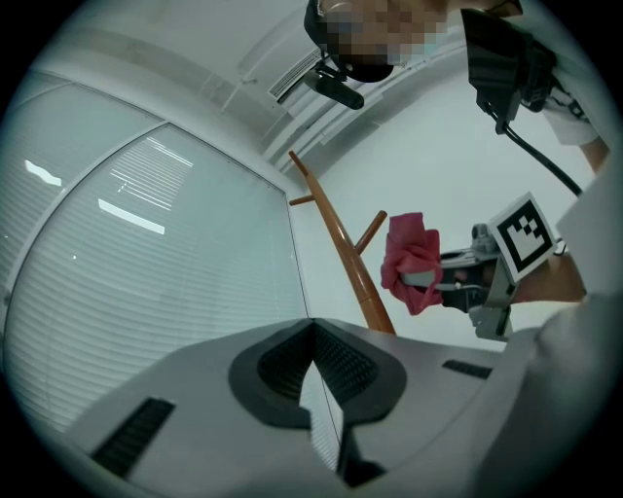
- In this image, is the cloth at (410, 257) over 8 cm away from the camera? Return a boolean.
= True
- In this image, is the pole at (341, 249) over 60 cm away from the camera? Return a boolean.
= False
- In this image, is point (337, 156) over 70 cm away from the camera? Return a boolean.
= True
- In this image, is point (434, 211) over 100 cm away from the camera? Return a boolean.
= False
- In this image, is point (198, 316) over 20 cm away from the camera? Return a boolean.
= True
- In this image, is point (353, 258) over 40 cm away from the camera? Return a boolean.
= False
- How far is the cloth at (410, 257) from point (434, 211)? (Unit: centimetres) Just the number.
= 79.4
